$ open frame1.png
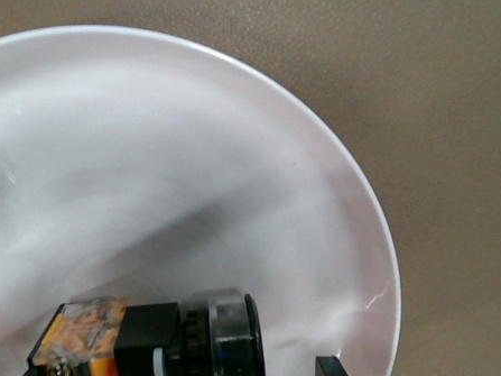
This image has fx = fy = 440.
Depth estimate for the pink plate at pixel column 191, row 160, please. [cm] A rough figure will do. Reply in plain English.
Its depth is about 14 cm.
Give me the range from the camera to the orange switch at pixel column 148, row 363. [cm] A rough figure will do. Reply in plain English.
Roughly 12 cm.
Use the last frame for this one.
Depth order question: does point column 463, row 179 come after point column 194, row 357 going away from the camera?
yes
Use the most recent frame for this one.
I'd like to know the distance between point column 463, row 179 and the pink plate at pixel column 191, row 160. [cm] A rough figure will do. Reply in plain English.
It comes to 9 cm.
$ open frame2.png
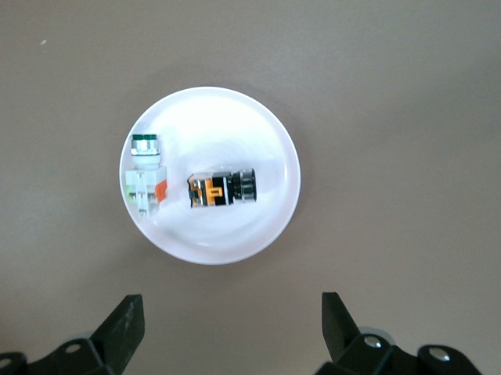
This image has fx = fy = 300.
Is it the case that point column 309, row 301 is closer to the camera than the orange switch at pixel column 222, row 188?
no
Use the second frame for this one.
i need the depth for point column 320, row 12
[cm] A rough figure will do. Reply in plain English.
Its depth is about 29 cm.
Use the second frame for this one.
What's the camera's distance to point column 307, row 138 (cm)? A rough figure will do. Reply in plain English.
It's 32 cm away.
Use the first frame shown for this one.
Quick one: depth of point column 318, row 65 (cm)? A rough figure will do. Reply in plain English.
Roughly 14 cm.
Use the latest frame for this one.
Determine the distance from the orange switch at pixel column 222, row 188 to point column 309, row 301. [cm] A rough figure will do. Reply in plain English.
~18 cm
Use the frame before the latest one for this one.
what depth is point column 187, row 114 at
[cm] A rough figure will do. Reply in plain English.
Somewhere near 14 cm.
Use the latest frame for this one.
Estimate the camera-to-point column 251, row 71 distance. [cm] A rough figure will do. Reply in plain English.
I'd say 30 cm.
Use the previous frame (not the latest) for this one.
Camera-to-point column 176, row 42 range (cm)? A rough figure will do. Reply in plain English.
Somewhere near 12 cm.
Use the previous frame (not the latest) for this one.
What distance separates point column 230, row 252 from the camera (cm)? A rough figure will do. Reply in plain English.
15 cm or so.
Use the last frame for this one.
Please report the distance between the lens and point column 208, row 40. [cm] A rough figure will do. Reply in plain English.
Somewhere near 30 cm.
